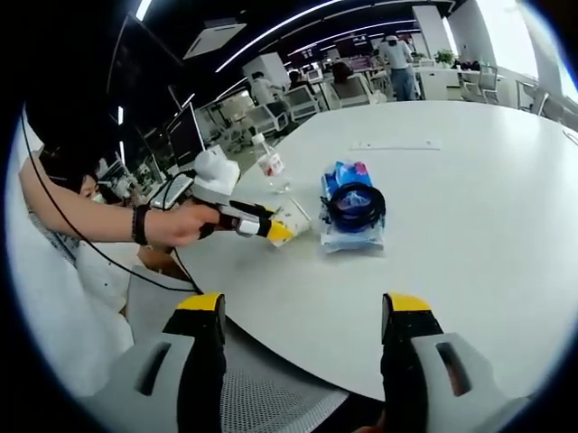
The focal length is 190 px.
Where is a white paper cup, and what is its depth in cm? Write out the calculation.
Location: (292, 216)
Opposite edges: (276, 211), (295, 236)
Size in the image = sqrt((295 - 276)**2 + (236 - 211)**2) = 31 px
Real size ~ 5.6 cm
Depth = focal length * real size / size in the image = 190 * 5.6 / 31 = 34.3 cm
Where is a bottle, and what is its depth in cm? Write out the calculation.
Location: (267, 157)
Opposite edges: (260, 168), (280, 158)
Size in the image = sqrt((280 - 260)**2 + (168 - 158)**2) = 22 px
Real size ~ 5.9 cm
Depth = focal length * real size / size in the image = 190 * 5.9 / 22 = 51.0 cm
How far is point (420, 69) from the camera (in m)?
1.783
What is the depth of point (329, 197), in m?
0.404
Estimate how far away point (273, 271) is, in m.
0.338
